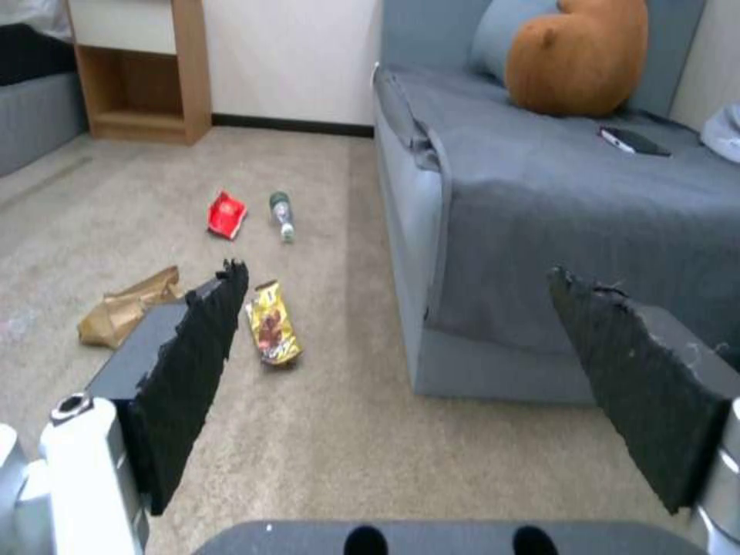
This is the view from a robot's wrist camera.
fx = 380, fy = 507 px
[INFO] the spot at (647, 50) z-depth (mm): 972
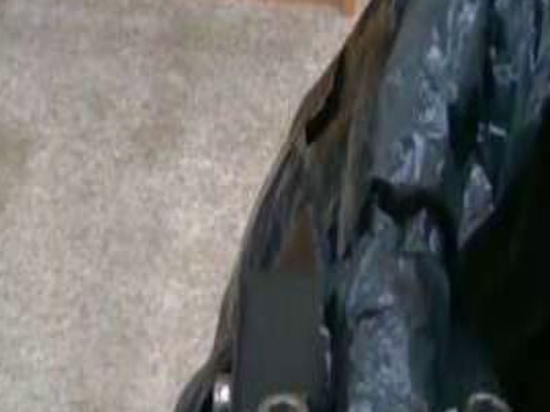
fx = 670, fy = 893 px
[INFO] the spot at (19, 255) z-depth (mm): 519
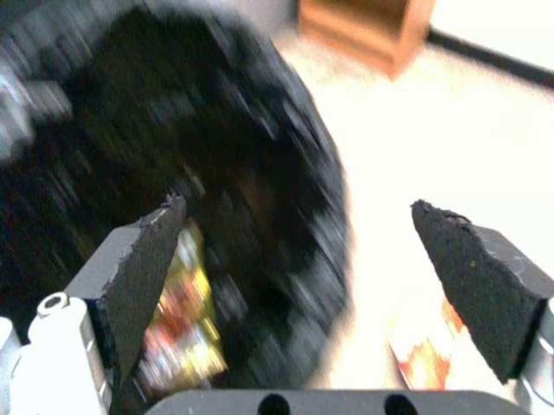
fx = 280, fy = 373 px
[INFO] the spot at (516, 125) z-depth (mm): 827
